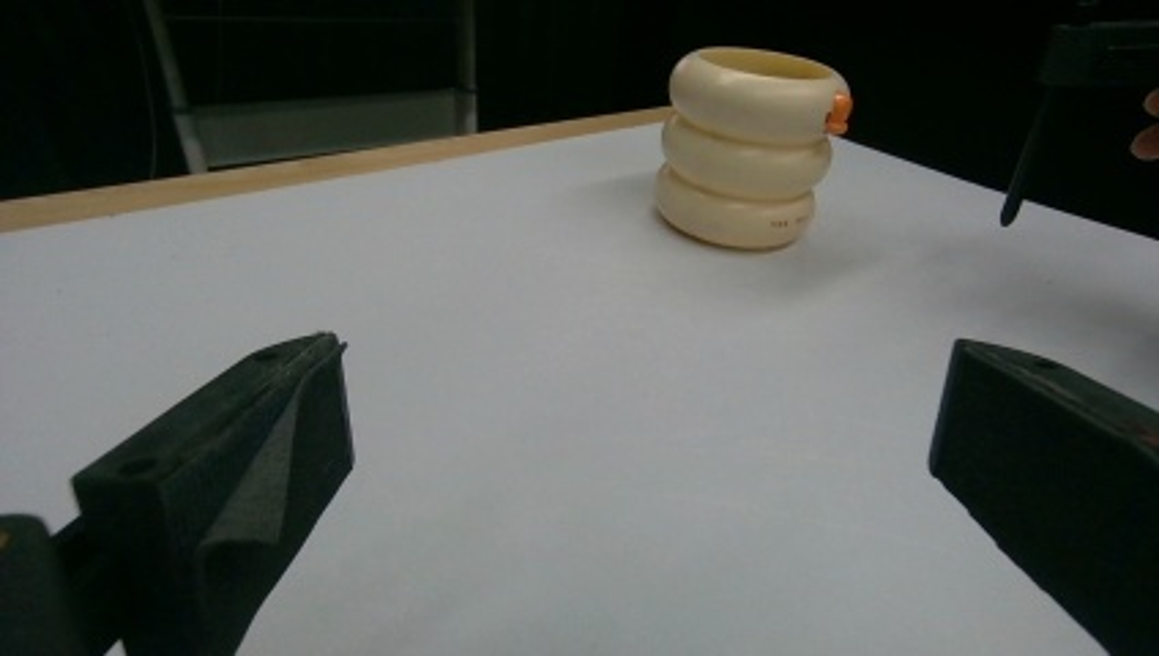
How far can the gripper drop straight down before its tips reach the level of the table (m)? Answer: I'd estimate 0.092 metres.
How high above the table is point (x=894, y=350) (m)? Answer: It's 0.000 metres up.
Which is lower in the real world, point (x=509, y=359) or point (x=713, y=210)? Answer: It's point (x=509, y=359).
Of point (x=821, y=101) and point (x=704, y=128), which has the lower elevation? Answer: Point (x=704, y=128) is lower.
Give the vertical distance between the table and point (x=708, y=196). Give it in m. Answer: Its height is 0.033 metres.
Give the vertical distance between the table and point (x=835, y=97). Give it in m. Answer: Its height is 0.095 metres.
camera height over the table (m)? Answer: It's 0.162 metres up.
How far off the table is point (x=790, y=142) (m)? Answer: Its height is 0.071 metres.
